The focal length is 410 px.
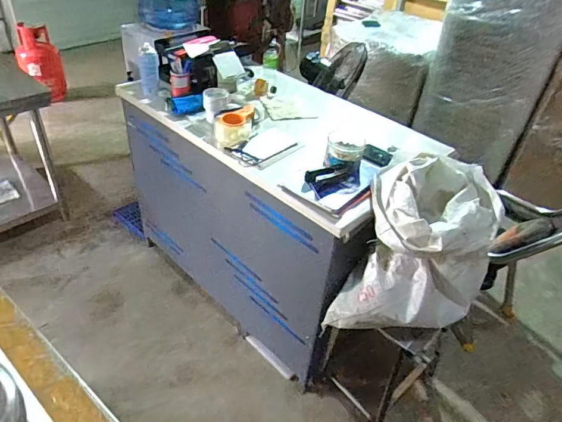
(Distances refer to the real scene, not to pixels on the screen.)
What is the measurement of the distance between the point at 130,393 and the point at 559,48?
2.470 metres

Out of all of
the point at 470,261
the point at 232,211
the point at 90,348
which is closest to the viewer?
the point at 470,261

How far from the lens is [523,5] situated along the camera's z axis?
207.2cm

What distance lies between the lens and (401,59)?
250.2cm

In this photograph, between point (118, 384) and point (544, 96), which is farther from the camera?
point (544, 96)

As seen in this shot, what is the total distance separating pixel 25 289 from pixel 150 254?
1.885ft

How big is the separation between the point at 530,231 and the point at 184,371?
1519mm

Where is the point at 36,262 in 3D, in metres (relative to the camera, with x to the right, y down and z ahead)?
(-1.204, 0.254, 2.031)

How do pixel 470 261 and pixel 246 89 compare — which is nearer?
pixel 470 261

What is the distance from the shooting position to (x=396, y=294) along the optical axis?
108.8cm

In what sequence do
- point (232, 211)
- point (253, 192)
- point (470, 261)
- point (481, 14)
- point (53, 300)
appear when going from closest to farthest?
point (470, 261), point (253, 192), point (232, 211), point (53, 300), point (481, 14)

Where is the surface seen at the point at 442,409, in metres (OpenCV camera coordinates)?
(0.624, 0.766, 1.590)

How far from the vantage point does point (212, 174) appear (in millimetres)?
1413

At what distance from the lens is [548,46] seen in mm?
2062

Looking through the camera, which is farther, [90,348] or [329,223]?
[90,348]

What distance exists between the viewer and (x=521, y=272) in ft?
7.590

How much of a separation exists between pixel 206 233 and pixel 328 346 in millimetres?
634

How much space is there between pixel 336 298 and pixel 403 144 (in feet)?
2.180

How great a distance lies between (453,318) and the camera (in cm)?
110.6

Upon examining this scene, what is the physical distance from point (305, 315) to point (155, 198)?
0.855 metres

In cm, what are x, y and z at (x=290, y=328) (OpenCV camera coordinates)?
(3.5, 42.0, 147.3)

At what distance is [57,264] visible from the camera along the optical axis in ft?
6.759

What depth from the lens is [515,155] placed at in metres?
2.499
